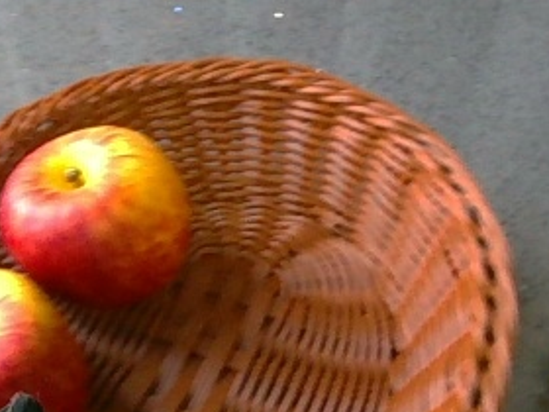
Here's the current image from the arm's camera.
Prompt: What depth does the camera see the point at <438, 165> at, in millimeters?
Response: 316 mm

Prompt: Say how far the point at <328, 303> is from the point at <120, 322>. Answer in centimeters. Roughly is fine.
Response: 9 cm

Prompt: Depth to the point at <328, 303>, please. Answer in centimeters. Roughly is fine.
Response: 34 cm

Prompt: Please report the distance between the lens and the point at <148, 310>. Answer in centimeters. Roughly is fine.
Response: 33 cm

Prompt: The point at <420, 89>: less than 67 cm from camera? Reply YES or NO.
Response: YES

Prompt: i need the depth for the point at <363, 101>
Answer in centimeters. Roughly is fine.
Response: 34 cm

